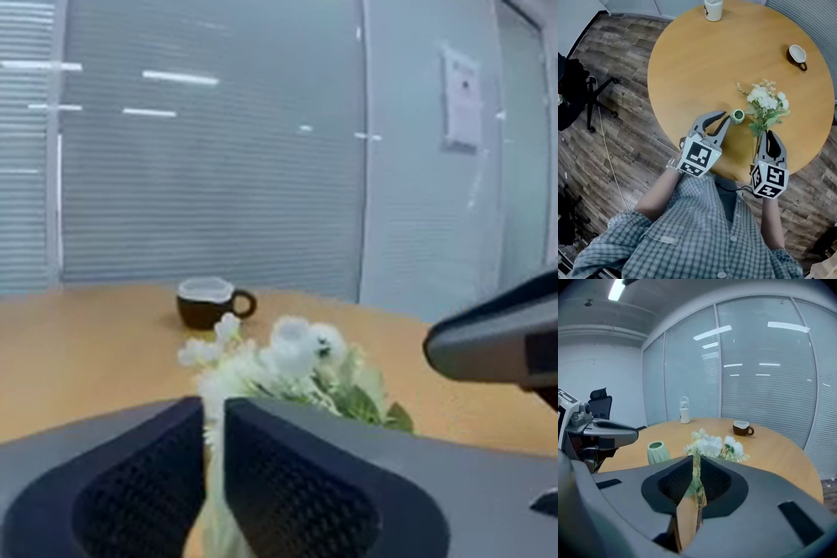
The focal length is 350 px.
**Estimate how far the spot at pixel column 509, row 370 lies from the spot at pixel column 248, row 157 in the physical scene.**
975 millimeters

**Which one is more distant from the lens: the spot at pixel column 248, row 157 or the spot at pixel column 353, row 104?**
The spot at pixel column 353, row 104

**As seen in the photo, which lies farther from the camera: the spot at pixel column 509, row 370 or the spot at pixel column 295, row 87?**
The spot at pixel column 295, row 87

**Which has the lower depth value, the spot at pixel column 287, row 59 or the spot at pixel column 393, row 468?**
The spot at pixel column 393, row 468

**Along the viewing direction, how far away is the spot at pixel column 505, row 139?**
1792 millimeters

